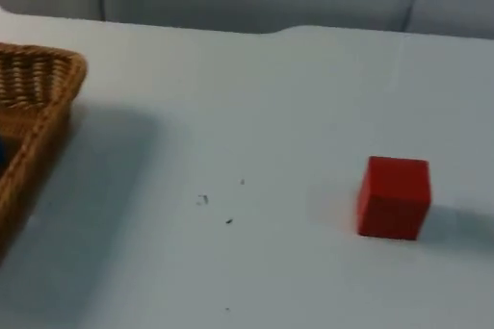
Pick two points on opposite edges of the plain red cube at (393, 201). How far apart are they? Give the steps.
Real size: about 6.9 cm
Edges: (391, 237), (397, 159)
Size in the image = sqrt((397 - 391)^2 + (237 - 159)^2) = 78 px
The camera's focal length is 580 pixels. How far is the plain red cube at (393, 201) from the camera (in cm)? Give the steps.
Distance = focal length * real size / size in the image = 580 * 6.9 / 78 = 51.3 cm
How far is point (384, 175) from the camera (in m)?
0.504
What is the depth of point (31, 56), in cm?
63.2
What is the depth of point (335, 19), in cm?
78.2
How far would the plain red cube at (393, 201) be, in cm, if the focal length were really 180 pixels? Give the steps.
Distance = focal length * real size / size in the image = 180 * 6.9 / 78 = 15.9 cm
